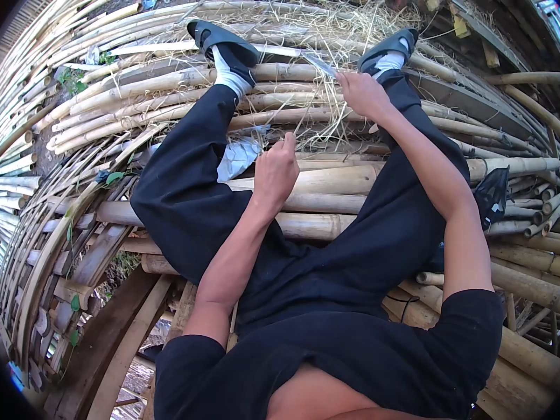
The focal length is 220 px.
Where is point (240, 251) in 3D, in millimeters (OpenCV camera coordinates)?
(-66, 68, 346)

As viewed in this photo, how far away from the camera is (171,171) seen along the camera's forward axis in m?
0.340

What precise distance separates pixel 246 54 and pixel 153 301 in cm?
76.6

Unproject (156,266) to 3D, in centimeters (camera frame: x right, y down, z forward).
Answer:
(-35.6, 16.5, 53.0)

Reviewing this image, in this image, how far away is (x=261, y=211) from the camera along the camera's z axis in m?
0.348

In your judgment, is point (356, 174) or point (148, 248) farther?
point (148, 248)

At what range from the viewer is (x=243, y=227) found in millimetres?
358

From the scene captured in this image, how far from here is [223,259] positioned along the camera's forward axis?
34.8cm

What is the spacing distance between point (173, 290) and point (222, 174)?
67.3 centimetres

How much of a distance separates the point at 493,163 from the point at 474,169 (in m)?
0.145

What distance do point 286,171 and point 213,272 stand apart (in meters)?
0.210

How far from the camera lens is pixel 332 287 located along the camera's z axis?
1.270 feet

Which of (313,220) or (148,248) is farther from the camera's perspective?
(148,248)

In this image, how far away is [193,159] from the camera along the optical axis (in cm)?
37.6

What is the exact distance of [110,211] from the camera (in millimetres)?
409

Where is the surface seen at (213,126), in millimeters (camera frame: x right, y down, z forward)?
(-144, -177, 421)

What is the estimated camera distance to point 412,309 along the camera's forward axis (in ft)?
1.710

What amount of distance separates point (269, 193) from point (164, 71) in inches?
26.28

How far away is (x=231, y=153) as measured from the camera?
60.7cm

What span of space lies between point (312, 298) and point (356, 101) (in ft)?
1.260
